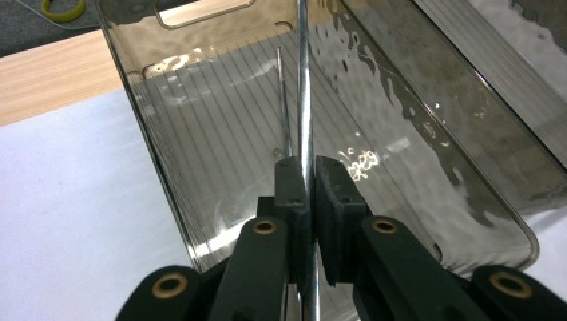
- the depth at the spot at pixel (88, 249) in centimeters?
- 19.9cm.
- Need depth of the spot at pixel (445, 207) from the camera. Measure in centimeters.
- 18.7cm.
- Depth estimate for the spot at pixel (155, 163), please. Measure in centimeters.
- 14.3cm.
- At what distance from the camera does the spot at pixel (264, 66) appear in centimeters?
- 26.4cm.
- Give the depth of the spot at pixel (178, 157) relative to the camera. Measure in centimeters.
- 22.5cm.
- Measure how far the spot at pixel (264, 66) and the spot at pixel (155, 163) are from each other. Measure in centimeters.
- 15.6cm.
